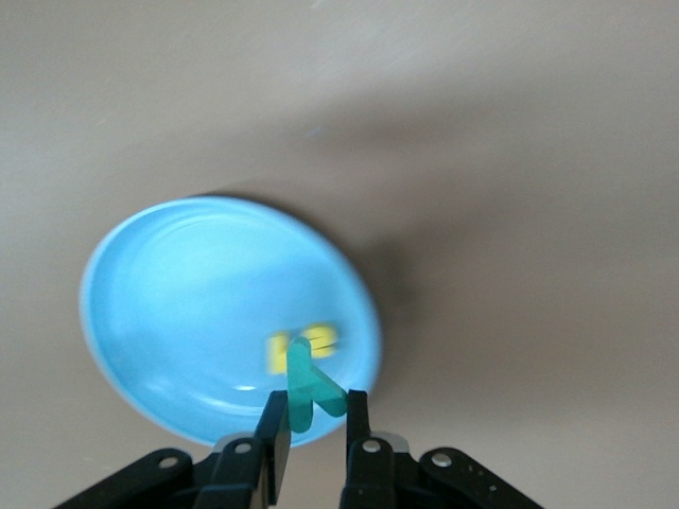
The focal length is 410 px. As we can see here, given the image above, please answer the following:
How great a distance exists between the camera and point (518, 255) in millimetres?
256

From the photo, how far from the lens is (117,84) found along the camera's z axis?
238 millimetres

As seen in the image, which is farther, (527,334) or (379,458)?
(527,334)

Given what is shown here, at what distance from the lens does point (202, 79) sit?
0.763 feet

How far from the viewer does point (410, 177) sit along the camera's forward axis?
0.799ft

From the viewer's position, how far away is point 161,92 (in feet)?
0.779

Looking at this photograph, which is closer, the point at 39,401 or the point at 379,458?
the point at 379,458

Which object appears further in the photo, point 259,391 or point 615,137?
point 259,391

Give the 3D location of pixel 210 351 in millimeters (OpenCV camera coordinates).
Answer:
(-97, 68, 300)

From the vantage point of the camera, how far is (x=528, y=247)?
25.3cm

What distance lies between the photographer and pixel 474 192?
24.3 cm

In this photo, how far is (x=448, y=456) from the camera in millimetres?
109

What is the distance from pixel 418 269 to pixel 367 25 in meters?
0.144

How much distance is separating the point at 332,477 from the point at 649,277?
0.282m

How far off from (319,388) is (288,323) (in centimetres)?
13.9

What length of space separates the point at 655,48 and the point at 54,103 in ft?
1.097

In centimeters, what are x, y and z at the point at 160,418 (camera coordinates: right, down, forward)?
(-13.8, 12.0, 30.9)

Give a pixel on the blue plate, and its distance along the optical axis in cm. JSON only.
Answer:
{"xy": [181, 309], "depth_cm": 28.8}
